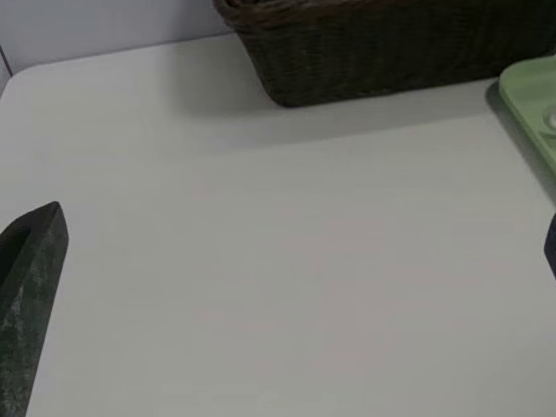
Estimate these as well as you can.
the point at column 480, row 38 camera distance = 49.0 cm
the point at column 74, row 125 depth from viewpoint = 55.5 cm
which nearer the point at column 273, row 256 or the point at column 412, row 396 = The point at column 412, row 396
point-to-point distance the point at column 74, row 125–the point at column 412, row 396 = 37.8 cm
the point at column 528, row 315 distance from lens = 34.4 cm
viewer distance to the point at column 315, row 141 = 49.1 cm
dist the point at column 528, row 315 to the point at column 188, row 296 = 19.0 cm
